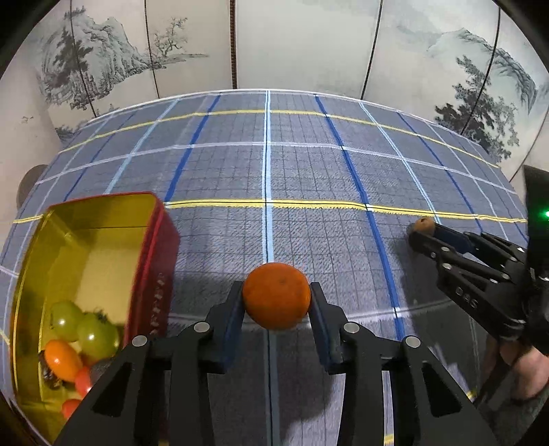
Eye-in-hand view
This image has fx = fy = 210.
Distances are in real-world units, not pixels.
Prompt: Kindly provide the distance between pixel (178, 114) and pixel (114, 215).
Response: 10 in.

Prompt: Quick one: depth of the tangerine near (276, 295)?
Response: 4 in.

Prompt: In this picture, how far from the camera is the red tin near (161, 260)?
Response: 5 in.

Prompt: Which is closer to the camera if you compare pixel (368, 336) and pixel (389, 173)?
Response: Pixel (368, 336).

Prompt: How far away does pixel (178, 114) sit from the point where this was shot?
Response: 13 in.

Prompt: What depth would a depth sensor at the camera report for pixel (162, 320)?
Response: 5 in.

Prompt: what is distance of pixel (186, 262) to the camera
Response: 6 in.

